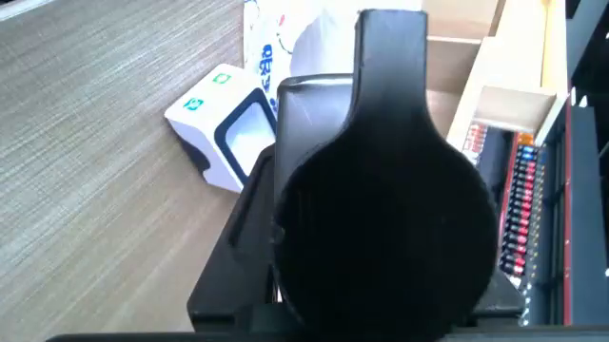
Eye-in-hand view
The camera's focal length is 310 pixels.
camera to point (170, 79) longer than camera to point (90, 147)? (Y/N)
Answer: Y
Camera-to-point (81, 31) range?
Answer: about 22.7cm
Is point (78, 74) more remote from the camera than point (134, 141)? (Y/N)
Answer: N
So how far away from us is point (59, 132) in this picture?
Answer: about 23.2cm
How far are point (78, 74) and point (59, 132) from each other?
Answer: about 4.6cm
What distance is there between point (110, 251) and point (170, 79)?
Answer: about 17.5cm
